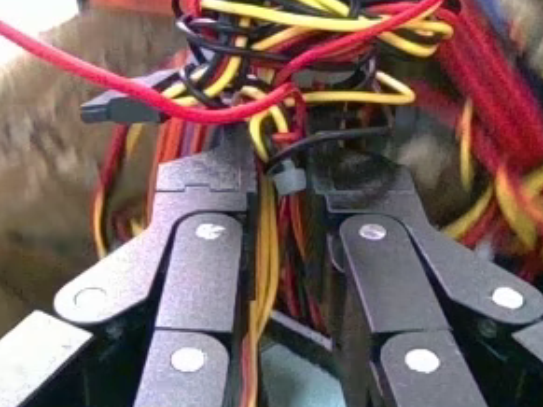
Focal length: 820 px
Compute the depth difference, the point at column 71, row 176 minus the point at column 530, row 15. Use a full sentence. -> With the point at column 530, row 15 set to zero depth, the point at column 71, row 176 sits at 56 mm.
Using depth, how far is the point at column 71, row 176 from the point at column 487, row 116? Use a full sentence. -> The Euclidean distance from the point at column 71, row 176 to the point at column 487, row 116 measures 148 mm.
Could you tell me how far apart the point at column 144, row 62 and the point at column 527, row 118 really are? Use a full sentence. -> The straight-line distance between the point at column 144, row 62 and the point at column 527, row 118 is 125 mm.
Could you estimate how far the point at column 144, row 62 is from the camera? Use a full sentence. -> The photo places the point at column 144, row 62 at a depth of 263 mm.
